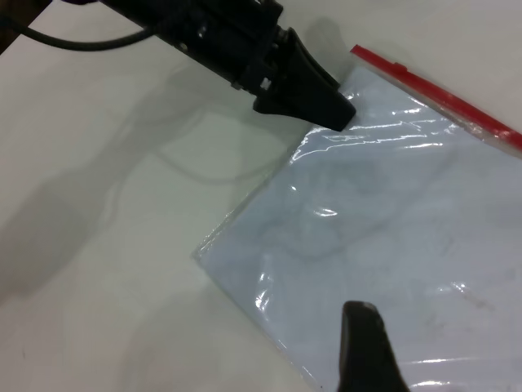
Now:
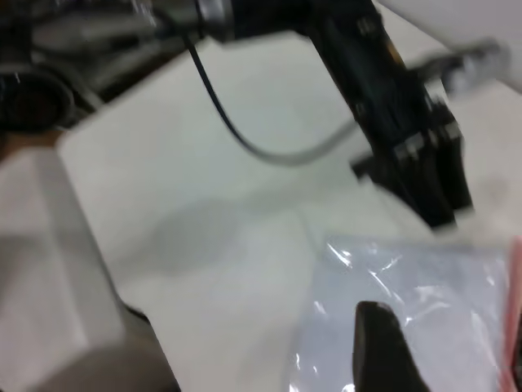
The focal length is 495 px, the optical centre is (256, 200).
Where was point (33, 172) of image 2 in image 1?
out of view
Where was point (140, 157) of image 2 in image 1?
out of view
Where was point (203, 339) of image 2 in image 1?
out of view
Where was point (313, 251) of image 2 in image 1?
[226, 231]
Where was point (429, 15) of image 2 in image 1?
out of view
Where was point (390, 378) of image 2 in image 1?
on the gripper
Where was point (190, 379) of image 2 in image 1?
out of view
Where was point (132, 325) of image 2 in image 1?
out of view
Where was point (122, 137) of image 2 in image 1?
out of view
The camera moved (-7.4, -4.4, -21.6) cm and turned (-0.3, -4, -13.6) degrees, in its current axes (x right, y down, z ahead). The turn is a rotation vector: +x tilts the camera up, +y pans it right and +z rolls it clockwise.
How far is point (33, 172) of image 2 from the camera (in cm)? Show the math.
In image 1: out of view, so can't triangulate
Depth ≈ 81.8 cm
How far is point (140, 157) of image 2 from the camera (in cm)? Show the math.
In image 1: out of view, so can't triangulate
Depth ≈ 82.7 cm
